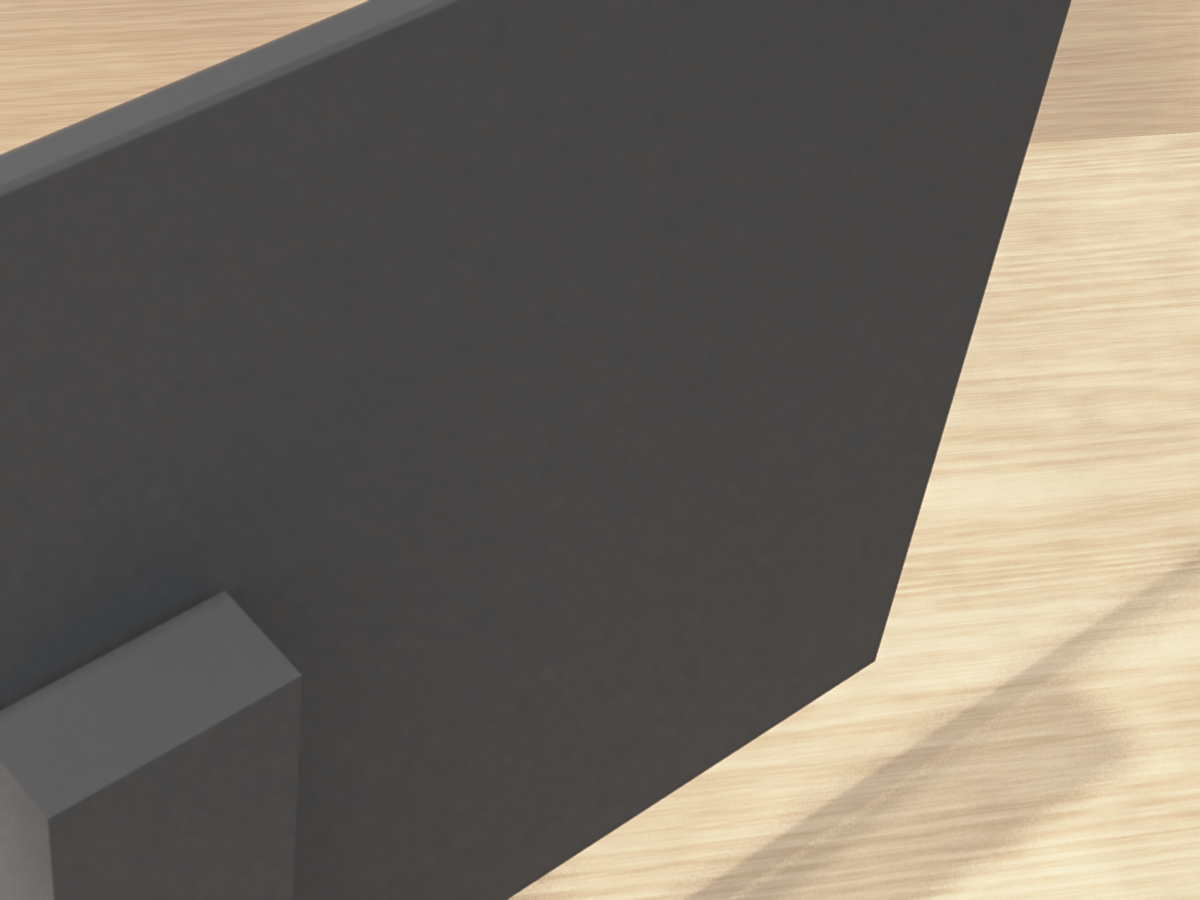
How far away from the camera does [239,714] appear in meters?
0.491

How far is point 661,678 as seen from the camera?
0.673 metres

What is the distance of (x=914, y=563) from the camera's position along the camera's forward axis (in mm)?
907

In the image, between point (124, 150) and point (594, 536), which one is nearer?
point (124, 150)

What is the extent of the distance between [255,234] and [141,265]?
2.3cm

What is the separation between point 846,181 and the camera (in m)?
0.574

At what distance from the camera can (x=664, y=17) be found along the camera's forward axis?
0.489 metres

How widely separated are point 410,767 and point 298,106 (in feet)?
0.717

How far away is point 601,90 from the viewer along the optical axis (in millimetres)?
490

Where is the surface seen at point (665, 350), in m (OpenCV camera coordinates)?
(0.014, -0.021, 0.568)

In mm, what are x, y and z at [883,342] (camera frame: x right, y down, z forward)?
(68, -26, 636)

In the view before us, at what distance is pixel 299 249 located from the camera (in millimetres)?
460

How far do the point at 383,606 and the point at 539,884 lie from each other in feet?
0.878

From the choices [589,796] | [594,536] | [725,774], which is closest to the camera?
[594,536]

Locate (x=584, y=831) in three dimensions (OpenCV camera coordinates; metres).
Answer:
(-0.004, 0.100, 0.702)

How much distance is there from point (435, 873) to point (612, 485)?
125mm

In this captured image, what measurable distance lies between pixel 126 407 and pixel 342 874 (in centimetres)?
20.0

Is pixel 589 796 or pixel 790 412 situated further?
pixel 589 796

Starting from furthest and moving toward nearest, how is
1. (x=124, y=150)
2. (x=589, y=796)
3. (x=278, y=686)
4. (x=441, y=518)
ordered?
(x=589, y=796)
(x=441, y=518)
(x=278, y=686)
(x=124, y=150)

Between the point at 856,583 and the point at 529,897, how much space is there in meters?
0.157

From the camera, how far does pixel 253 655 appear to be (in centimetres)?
50.0

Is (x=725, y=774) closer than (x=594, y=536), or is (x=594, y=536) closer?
(x=594, y=536)

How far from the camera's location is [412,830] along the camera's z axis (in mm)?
633
